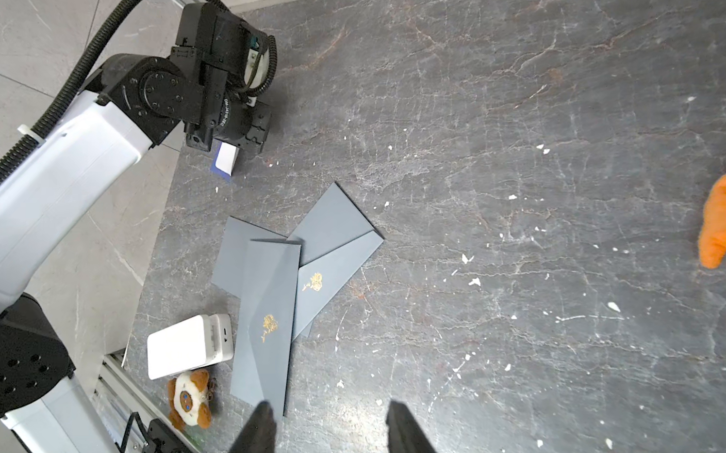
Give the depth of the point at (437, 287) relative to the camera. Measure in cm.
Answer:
37.1
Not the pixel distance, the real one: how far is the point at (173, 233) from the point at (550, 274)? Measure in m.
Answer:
0.611
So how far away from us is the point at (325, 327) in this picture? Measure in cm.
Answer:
42.3
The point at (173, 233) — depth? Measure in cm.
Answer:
60.0
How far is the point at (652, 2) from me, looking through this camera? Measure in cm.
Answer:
33.2
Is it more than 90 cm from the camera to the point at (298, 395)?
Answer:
no
